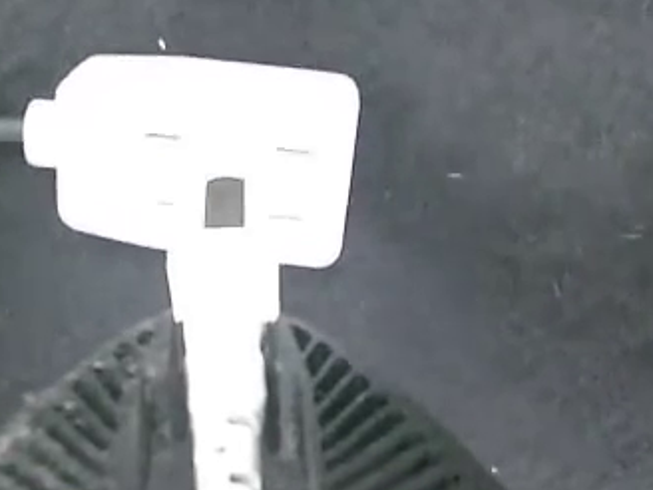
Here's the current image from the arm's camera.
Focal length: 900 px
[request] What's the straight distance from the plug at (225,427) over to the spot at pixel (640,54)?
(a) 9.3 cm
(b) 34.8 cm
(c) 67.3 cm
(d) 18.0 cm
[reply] (a) 9.3 cm
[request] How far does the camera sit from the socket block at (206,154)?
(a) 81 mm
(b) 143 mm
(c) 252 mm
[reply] (b) 143 mm
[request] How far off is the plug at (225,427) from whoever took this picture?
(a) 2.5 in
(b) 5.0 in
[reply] (b) 5.0 in
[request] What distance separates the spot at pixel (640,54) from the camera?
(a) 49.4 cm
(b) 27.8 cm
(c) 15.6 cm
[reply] (c) 15.6 cm
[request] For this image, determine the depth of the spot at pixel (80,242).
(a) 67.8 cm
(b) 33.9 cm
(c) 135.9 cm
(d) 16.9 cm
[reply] (d) 16.9 cm
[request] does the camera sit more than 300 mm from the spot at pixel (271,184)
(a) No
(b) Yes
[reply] (a) No
